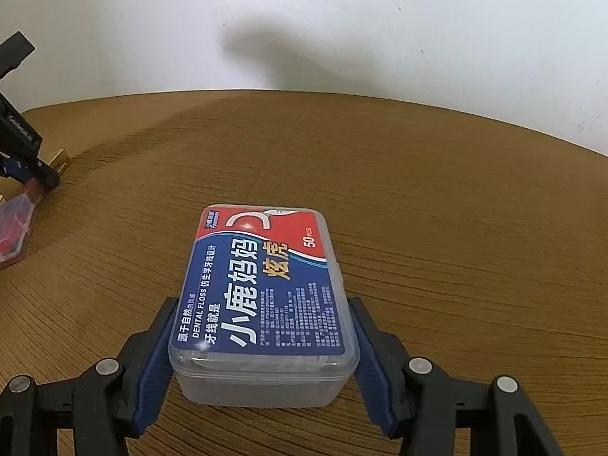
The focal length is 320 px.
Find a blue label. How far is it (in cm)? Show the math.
Position in the image: (252, 296)
Endpoints: (183, 288), (335, 300)
Size in pixels = sqrt((335 - 183)**2 + (300 - 288)**2) = 152 px
Real size ~ 4.9 cm
Depth = focal length * real size / size in pixels = 320 * 4.9 / 152 = 10.3 cm
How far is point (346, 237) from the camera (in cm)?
19.1
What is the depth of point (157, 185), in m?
0.258
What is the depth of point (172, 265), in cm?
19.3
